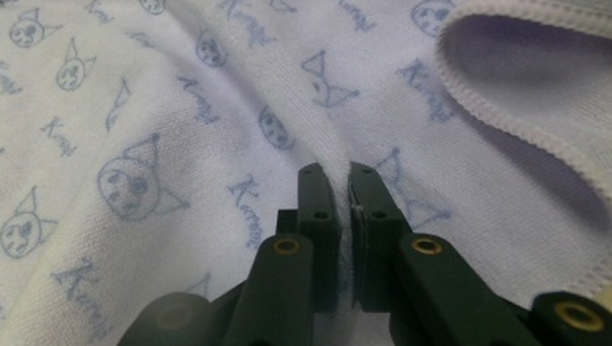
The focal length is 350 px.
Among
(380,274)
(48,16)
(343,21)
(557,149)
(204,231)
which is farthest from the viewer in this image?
(48,16)

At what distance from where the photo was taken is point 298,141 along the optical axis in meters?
0.121

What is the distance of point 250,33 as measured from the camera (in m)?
0.137

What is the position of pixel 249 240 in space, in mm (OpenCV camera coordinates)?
(-21, 25, 125)

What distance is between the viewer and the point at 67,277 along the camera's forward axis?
0.346ft

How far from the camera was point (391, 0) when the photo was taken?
16.0cm

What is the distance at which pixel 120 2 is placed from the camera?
19.4cm

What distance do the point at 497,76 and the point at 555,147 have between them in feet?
0.124

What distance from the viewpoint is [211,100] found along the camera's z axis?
15.3 centimetres

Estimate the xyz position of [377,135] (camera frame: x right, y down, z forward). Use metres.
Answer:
(0.027, -0.015, 0.131)

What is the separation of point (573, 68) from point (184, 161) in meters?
0.148

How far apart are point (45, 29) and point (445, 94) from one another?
21.5 centimetres

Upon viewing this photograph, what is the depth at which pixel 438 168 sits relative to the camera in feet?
0.395

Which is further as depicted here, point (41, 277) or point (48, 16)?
point (48, 16)

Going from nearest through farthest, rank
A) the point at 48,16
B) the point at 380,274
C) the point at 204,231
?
the point at 380,274
the point at 204,231
the point at 48,16

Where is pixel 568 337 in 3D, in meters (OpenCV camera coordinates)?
(0.039, 0.024, 0.051)

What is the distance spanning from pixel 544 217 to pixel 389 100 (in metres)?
0.066

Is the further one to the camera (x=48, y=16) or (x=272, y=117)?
(x=48, y=16)

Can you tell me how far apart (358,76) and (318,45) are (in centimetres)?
2.8

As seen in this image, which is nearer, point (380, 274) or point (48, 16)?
point (380, 274)

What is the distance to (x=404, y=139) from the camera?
0.421 feet

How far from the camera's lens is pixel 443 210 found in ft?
0.367

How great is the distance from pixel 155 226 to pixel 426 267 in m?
0.099
